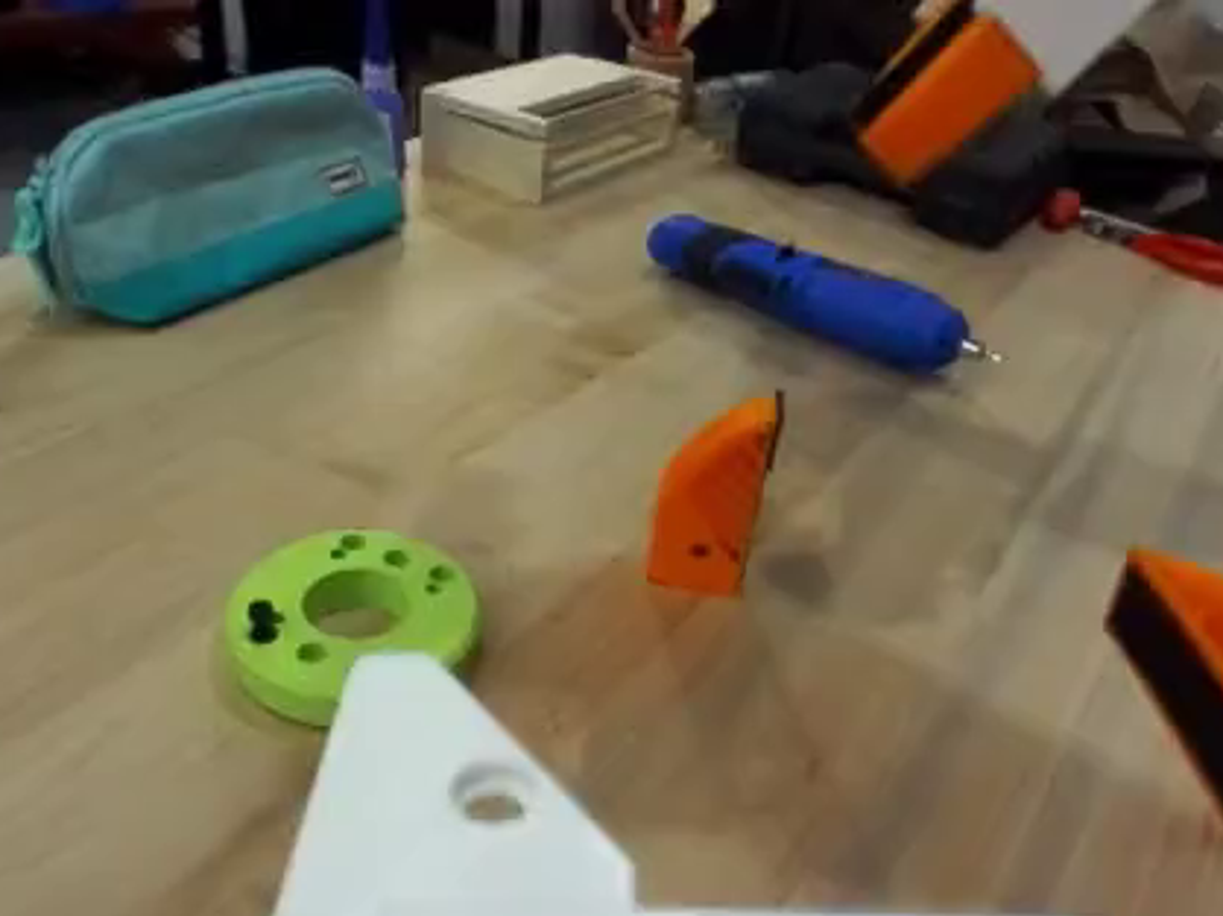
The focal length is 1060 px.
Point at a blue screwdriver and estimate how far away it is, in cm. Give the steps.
Position in the image: (811, 294)
Edges: (798, 331), (823, 256)
Size in the image = √((823 - 798)² + (331 - 256)²) = 79 px
Real size ≈ 4.7 cm
Depth = focal length · real size / size in the image = 1060 · 4.7 / 79 = 63.1 cm
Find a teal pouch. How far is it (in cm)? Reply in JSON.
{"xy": [212, 182], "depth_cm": 57.8}
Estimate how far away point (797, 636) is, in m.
0.432
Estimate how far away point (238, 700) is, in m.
0.368
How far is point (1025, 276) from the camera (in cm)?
77.1
